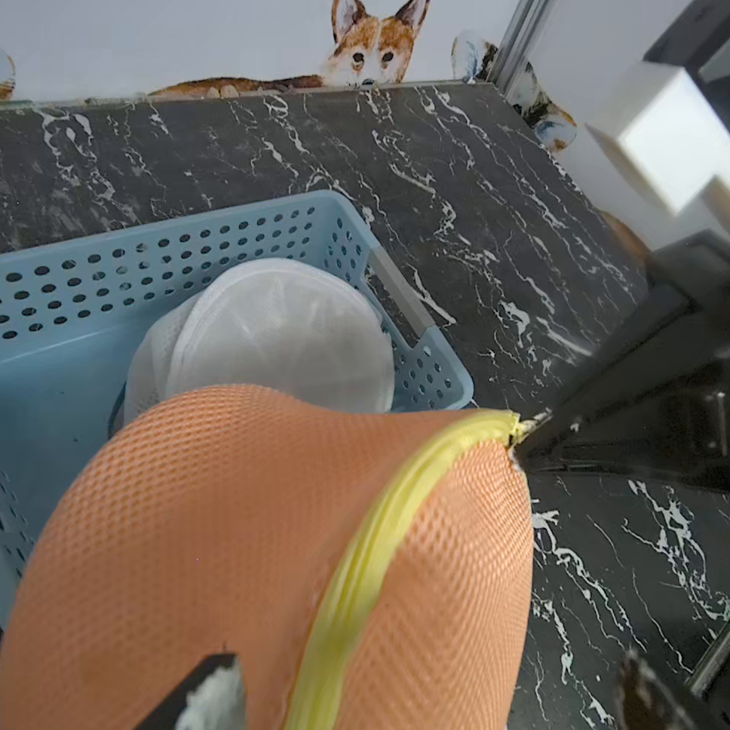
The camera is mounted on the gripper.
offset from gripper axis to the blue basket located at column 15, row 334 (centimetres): left by 27 and down by 3
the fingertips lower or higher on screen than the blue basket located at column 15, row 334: lower
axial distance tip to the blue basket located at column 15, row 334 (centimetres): 25
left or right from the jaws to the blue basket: left
